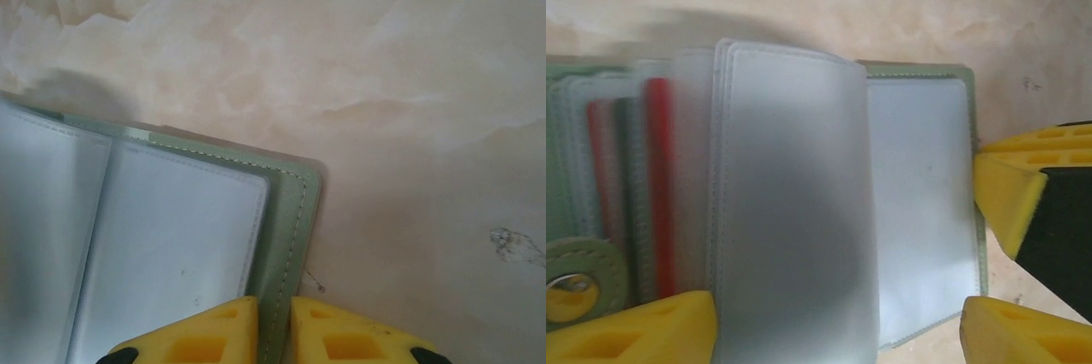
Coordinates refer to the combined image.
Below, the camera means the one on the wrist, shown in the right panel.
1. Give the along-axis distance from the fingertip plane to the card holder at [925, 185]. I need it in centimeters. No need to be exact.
About 5cm along the axis.
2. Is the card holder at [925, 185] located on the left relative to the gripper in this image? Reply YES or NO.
NO
